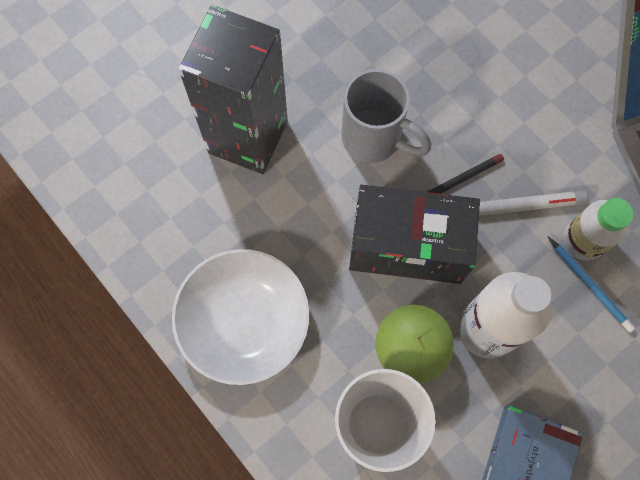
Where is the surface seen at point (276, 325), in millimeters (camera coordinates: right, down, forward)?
(-45, 89, 797)

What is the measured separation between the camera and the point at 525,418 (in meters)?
0.749

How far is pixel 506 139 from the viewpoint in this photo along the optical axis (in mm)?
860

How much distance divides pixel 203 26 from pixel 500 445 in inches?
18.93

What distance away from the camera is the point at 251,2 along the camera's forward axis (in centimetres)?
90.7

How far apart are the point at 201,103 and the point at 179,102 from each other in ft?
0.519

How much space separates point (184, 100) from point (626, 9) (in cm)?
47.6

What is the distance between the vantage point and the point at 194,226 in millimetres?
830

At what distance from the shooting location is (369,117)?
0.862 meters

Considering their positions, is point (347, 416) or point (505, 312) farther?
point (347, 416)

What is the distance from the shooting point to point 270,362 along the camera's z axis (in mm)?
773

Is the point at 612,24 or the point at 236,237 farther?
the point at 612,24

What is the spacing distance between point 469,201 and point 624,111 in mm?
227

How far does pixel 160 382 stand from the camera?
1.466 metres

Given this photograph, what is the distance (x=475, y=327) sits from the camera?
2.376 ft

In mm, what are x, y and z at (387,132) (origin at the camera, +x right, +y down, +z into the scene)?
(68, -109, 777)

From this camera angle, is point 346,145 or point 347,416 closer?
point 347,416
